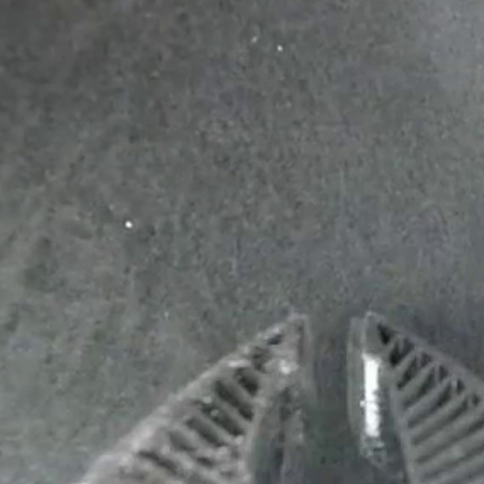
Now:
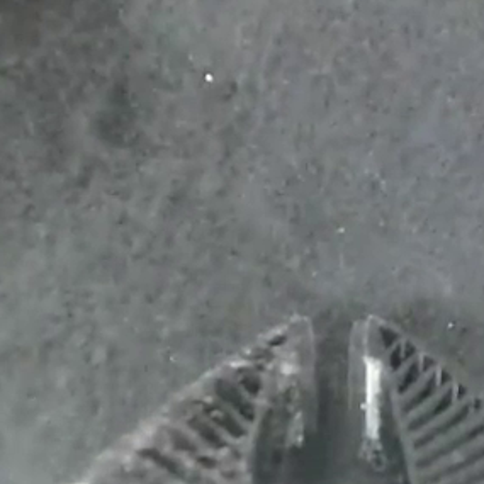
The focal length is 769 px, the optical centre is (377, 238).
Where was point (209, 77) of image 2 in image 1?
[130, 223]
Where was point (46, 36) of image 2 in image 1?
out of view
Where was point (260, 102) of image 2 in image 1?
[178, 243]
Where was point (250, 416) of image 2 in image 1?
on the gripper
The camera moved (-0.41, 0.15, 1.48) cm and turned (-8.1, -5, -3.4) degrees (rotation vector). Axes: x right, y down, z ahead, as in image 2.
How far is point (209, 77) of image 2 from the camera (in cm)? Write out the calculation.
Match in image 1: (130, 223)
Lens distortion: small
Corrected for the turn = (130, 223) rotated by (8.1, 5, 3.4) degrees = (204, 102)
Parallax in y = 102 - 77 = 25 px
Pixels from centre = 102 - 238 = -136 px
Depth = (focal length × move down - pixels from centre × move ahead) / parallax = (769 × 0.15 - (-136) × 1.48) / 25 = (115.35 - (-201.28)) / 25 = 316.63 / 25 = 12.7 cm
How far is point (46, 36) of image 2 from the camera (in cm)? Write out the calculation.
Match in image 1: out of view, so can't triangulate
Estimated depth ≈ 12.3 cm
